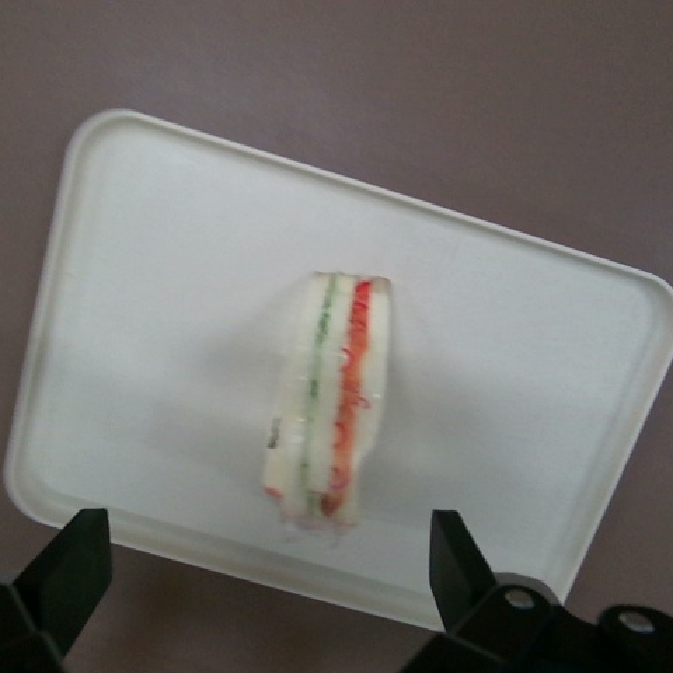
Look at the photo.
the tray at (143, 253) maximum length = 38.6 centimeters
breadth of the tray at (143, 253) = 26.8 centimeters
the tray at (143, 253) camera range = 32.9 centimeters
